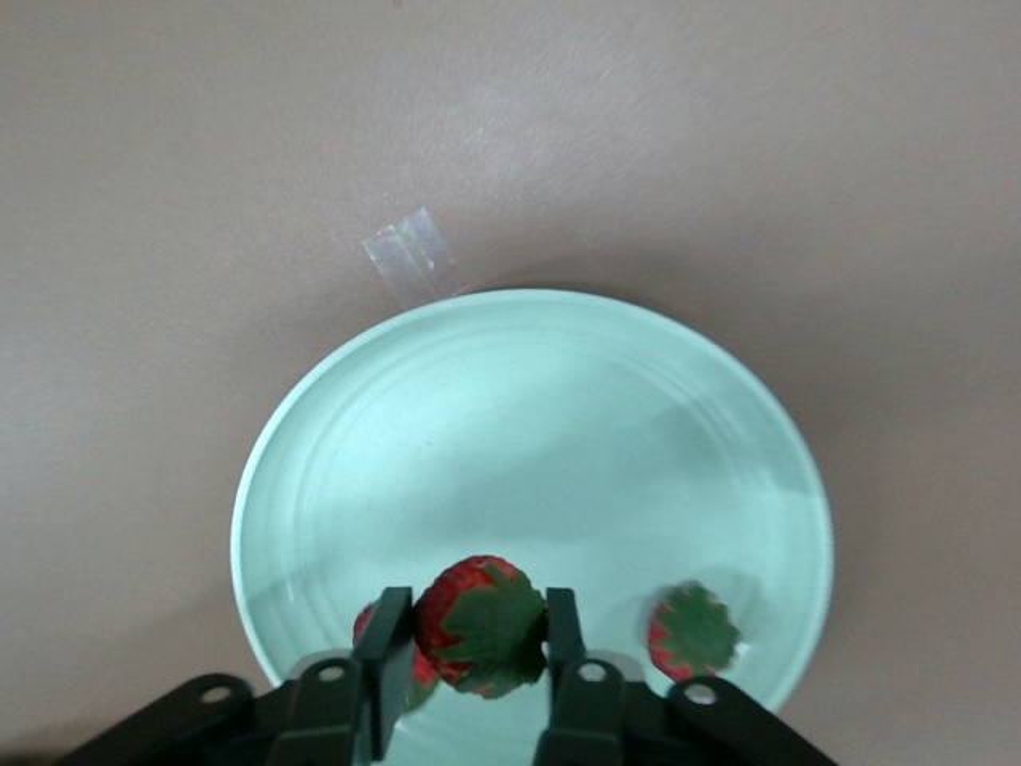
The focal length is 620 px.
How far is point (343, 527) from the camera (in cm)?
22.1
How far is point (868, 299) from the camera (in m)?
0.202
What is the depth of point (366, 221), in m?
0.200
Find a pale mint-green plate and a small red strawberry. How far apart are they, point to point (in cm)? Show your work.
Pale mint-green plate: at (568, 434), depth ≈ 21.2 cm
Small red strawberry: at (480, 613), depth ≈ 14.3 cm
Gap in the image plane ≈ 4.5 cm
Depth gap = 21.2 − 14.3 = 6.9 cm
Total distance = √(gap in the image plane² + depth gap²) = √(4.5² + 6.9²) = 8.2 cm
